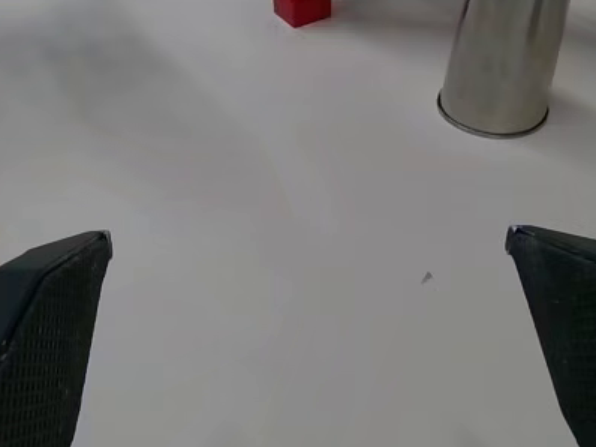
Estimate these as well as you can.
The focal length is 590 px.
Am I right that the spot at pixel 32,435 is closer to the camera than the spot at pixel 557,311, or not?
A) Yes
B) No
A
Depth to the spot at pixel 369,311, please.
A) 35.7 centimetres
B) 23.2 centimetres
B
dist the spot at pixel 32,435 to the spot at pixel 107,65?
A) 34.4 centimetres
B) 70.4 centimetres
A
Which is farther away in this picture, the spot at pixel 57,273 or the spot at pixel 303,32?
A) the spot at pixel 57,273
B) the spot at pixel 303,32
B
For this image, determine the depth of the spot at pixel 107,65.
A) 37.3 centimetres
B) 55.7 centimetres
A
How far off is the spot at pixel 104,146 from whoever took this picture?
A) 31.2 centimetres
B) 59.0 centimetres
A
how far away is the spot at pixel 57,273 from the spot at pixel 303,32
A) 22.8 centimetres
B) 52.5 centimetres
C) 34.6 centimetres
C
